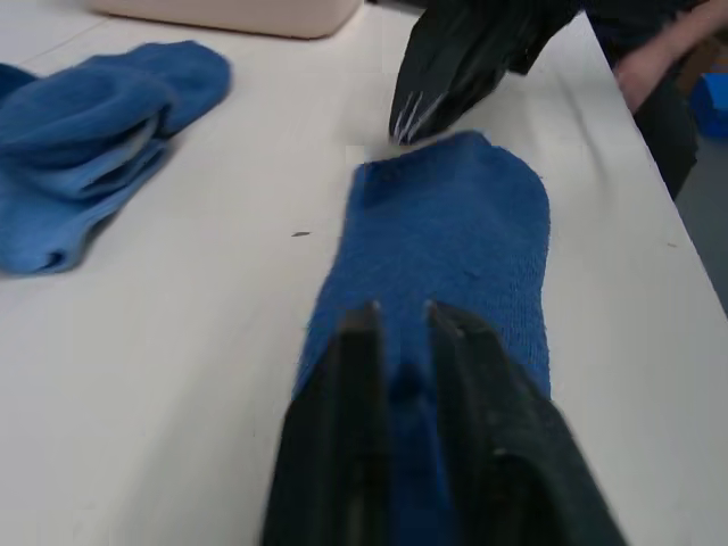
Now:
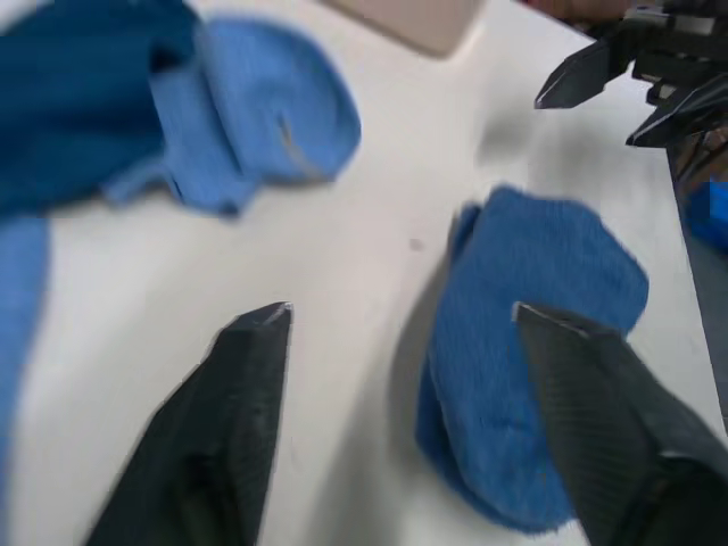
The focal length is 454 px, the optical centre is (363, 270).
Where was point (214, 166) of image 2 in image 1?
[37, 220]
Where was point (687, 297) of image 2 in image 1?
[658, 190]
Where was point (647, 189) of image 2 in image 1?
[588, 92]
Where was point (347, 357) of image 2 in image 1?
[201, 391]
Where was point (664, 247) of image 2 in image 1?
[619, 145]
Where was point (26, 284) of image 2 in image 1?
out of view
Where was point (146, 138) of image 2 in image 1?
out of view
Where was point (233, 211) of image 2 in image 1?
[62, 259]
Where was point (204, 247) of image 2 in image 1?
[24, 313]
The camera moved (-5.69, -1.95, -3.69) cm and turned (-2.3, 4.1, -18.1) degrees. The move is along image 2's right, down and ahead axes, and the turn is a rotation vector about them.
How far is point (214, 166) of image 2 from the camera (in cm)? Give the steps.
Match in image 1: (37, 220)
Lens distortion: small
Without the rotation = (37, 220) rotated by (2.3, -4.1, 18.1) degrees = (19, 88)
Shift in x = 19 - 214 = -195 px
Pixels from centre = 19 - 363 = -344 px
Depth = (focal length * move right - pixels from centre * move ahead) / shift = (454 * (-5.69) - (-344) * (-3.69)) / (-195) = (-2583.26 - 1269.36) / (-195) = -3852.62 / (-195) = 19.8 cm
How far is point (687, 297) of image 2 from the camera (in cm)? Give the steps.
Match in image 1: (658, 190)
Lens distortion: small
Without the rotation = (658, 190) rotated by (2.3, -4.1, 18.1) degrees = (628, 262)
Shift in x = 628 - 687 = -59 px
Pixels from centre = 628 - 363 = 265 px
Depth = (focal length * move right - pixels from centre * move ahead) / shift = (454 * (-5.69) - 265 * (-3.69)) / (-59) = (-2583.26 - (-977.85)) / (-59) = -1605.41 / (-59) = 27.2 cm
